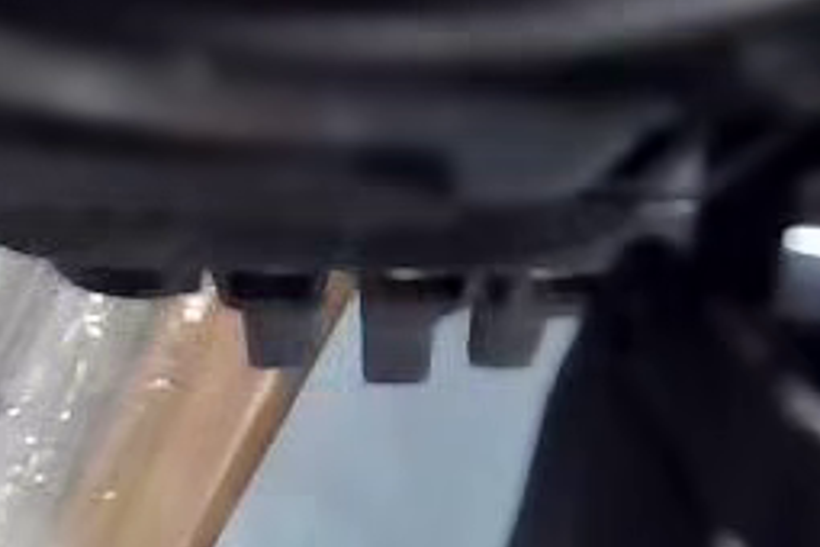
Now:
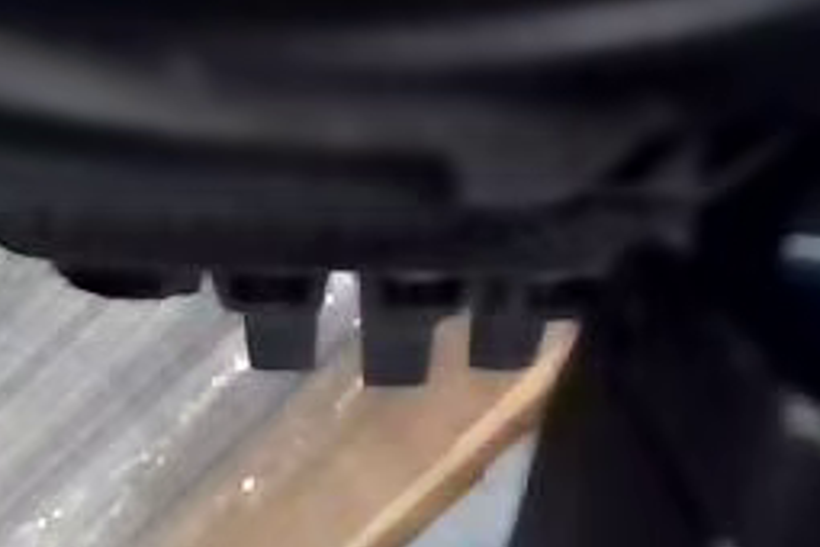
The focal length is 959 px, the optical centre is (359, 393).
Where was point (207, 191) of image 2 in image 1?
on the gripper
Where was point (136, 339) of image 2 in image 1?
hidden
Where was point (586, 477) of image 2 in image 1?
on the gripper
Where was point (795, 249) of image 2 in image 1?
on the gripper
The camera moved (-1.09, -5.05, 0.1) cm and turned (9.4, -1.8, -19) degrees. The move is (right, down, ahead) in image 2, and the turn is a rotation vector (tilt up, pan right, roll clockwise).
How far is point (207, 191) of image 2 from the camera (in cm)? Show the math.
Match in image 1: it moves with the camera, so can't triangulate
Depth by eye ≈ 5.8 cm
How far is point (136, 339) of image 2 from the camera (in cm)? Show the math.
Match in image 1: hidden, so can't triangulate
Depth by eye ≈ 68.3 cm
